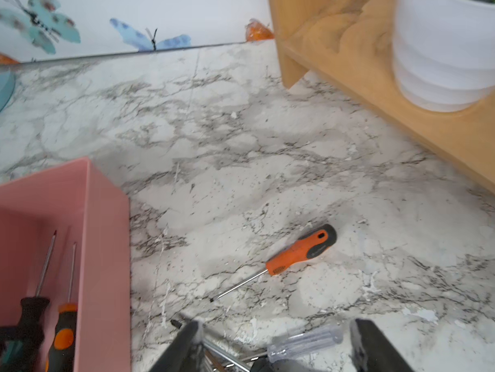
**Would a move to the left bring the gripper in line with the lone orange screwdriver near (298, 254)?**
nope

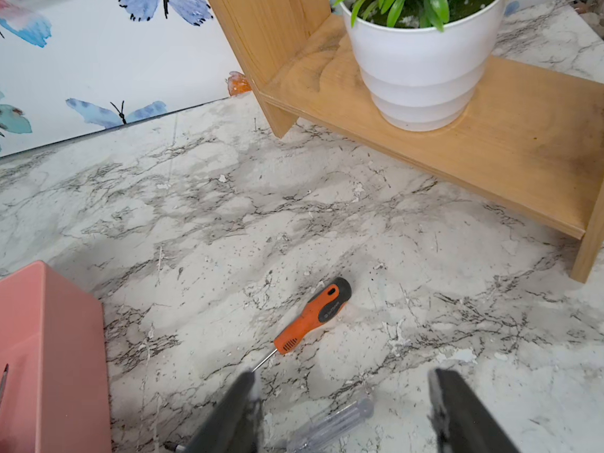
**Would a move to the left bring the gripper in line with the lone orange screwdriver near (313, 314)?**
yep

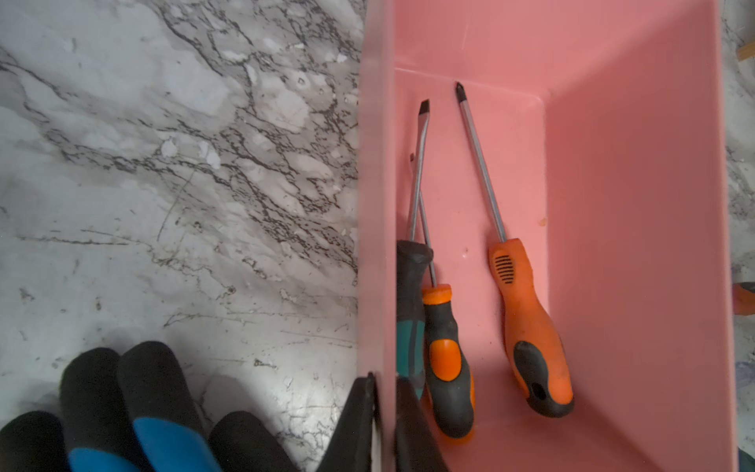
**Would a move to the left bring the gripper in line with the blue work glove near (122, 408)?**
yep

